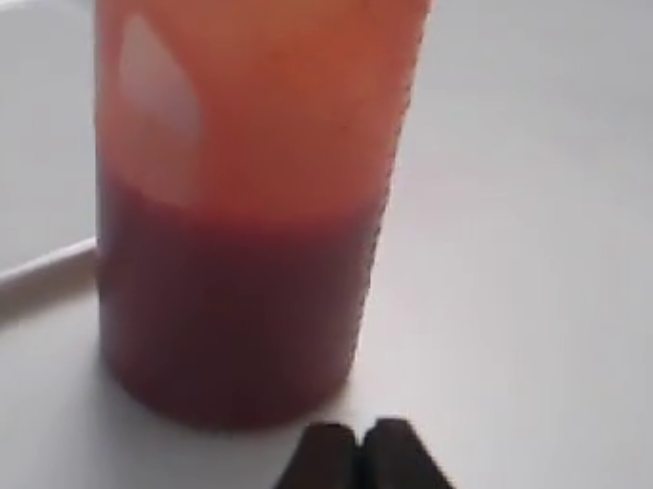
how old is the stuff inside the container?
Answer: can't tell from a photo
distance from camera to the bottle at (245, 128)?
Answer: around 17.9 centimetres
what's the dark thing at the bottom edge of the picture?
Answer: probably the gripper's fingertips
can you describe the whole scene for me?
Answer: a see-through reddish container, partly filled with something dark red, stands on a plain white surface. the tips of a dark gripper poke in at the bottom, and a pale raised edge shows at the left. the picture is quite blurry.
